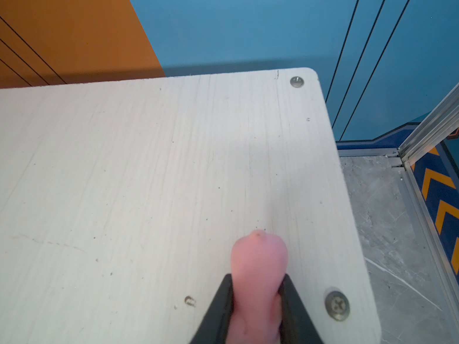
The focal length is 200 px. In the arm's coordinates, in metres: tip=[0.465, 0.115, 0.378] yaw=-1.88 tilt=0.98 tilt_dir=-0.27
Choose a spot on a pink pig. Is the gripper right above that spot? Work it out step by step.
Pink pig: pixel (258, 259)
Going straight down, the gripper lands at: (254, 283)
Gap right in the picture: about 0.003 m
Gap up in the picture: about 0.008 m
Picture right, in the arm's axes = (cos(yaw), sin(yaw)) = (cos(-1.88), sin(-1.88)) = (-0.304, -0.953)
Picture up, in the arm's axes = (-sin(yaw), cos(yaw)) = (0.953, -0.304)
Move = gap right * picture right + gap up * picture up = 0.003 * (-0.304, -0.953) + 0.008 * (0.953, -0.304) = (0.007, -0.005) m
Goal = tip + move = (0.465, 0.115) + (0.007, -0.005) = (0.472, 0.110) m
Length of the move = sqrt(0.007^2 + (-0.005)^2) = 0.009 m
Lined up (within 0.02 m)? 0.009 < 0.02, so yes
